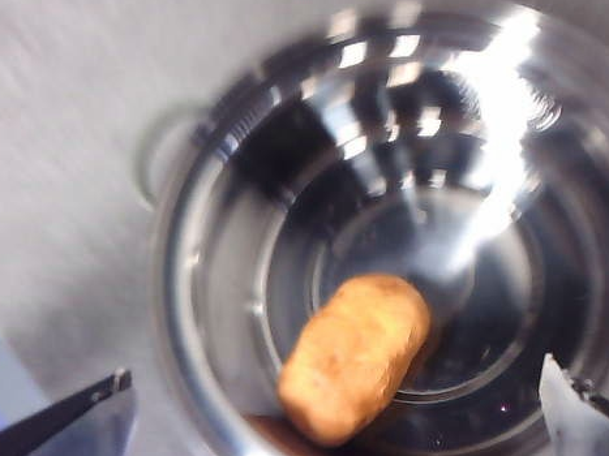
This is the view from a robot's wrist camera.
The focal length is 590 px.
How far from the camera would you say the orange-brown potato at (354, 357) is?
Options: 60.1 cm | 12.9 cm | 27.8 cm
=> 27.8 cm
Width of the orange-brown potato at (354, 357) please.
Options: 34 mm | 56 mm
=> 56 mm
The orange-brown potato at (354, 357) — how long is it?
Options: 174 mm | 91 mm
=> 91 mm
